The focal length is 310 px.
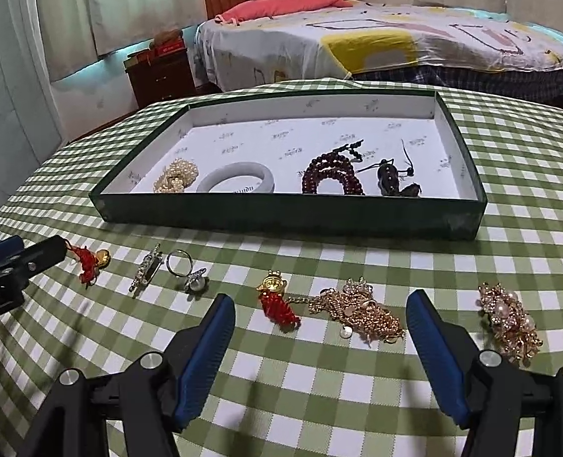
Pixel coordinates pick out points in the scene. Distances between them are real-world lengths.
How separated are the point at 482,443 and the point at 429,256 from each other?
0.148m

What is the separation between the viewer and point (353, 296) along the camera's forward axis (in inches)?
6.44

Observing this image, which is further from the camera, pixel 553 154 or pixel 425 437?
pixel 553 154

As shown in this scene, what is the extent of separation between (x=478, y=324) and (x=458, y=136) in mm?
159

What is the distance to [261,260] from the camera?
202 millimetres

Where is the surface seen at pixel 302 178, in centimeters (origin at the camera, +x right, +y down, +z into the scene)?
(1.7, -4.1, 24.9)

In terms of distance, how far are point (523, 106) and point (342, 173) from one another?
1.350 feet

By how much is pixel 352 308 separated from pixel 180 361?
10.2 cm

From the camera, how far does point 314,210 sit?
0.634 ft

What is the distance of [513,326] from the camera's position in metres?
0.117

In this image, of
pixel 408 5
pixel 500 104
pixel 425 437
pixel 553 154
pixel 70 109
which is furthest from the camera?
pixel 70 109

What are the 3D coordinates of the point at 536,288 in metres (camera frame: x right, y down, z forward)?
(0.154, 0.039, 0.138)

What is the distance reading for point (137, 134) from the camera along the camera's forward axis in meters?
0.453

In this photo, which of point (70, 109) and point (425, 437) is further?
point (70, 109)

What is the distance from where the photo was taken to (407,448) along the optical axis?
10.1 centimetres

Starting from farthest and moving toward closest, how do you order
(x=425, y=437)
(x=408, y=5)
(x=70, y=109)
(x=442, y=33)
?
(x=70, y=109) > (x=408, y=5) > (x=442, y=33) > (x=425, y=437)

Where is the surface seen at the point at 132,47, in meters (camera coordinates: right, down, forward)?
(-1.218, -1.392, 1.914)

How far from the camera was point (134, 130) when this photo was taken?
47.7 centimetres

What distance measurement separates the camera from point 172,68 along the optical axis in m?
1.858

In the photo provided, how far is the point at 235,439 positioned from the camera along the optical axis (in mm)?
120

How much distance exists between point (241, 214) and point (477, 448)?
19.3cm

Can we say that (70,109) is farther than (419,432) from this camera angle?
Yes

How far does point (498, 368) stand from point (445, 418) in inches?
2.68
